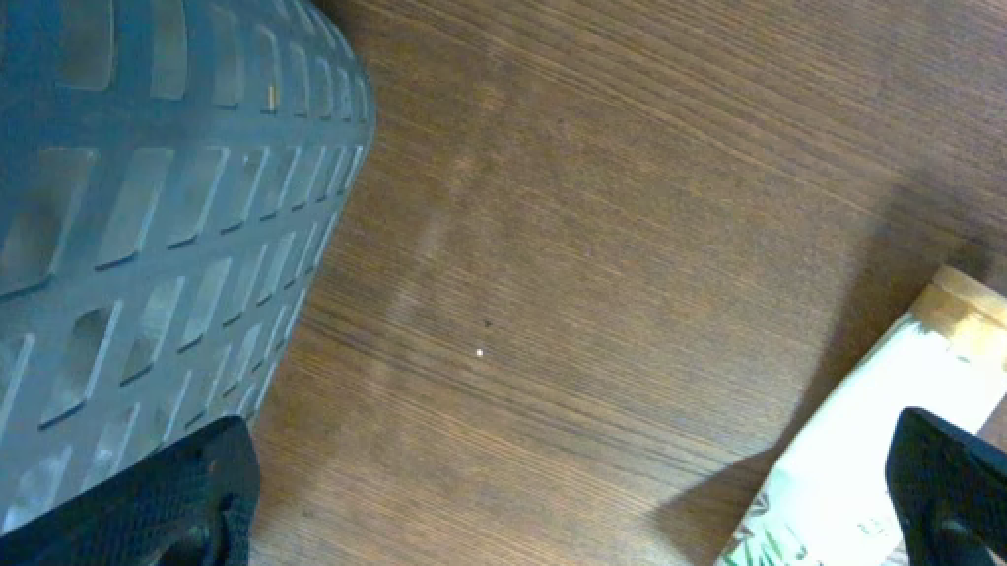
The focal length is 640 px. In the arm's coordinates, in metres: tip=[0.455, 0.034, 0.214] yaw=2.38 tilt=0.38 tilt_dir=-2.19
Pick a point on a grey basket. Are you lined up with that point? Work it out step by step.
Grey basket: pixel (162, 101)
Spot straight below the gripper: (600, 256)
Offset right in the image ~ -0.083 m
Offset up in the image ~ 0.054 m
Image right, in the arm's axes = (cos(yaw), sin(yaw)) = (cos(2.38), sin(2.38)) = (-0.724, 0.690)
Image up, in the arm's axes = (-sin(yaw), cos(yaw)) = (-0.690, -0.724)
Move = offset right * image right + offset up * image up = -0.083 * (-0.724, 0.690) + 0.054 * (-0.690, -0.724) = (0.023, -0.096) m
New position = tip + move = (0.455, 0.034) + (0.023, -0.096) = (0.478, -0.062) m
Distance to move = sqrt(0.023**2 + (-0.096)**2) = 0.099 m
Lined up (within 0.02 m)? 0.099 >= 0.02, so no
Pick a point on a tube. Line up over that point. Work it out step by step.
Tube: pixel (944, 359)
Spot straight below the gripper: (600, 256)
Offset right in the image ~ 0.147 m
Offset up in the image ~ -0.035 m
Image right, in the arm's axes = (cos(yaw), sin(yaw)) = (cos(2.38), sin(2.38)) = (-0.724, 0.690)
Image up, in the arm's axes = (-sin(yaw), cos(yaw)) = (-0.690, -0.724)
Move = offset right * image right + offset up * image up = 0.147 * (-0.724, 0.690) + (-0.035) * (-0.690, -0.724) = (-0.082, 0.127) m
New position = tip + move = (0.455, 0.034) + (-0.082, 0.127) = (0.373, 0.161) m
Distance to move = sqrt((-0.082)**2 + 0.127**2) = 0.151 m
Lined up before the move (within 0.02 m)? 0.151 >= 0.02, so no
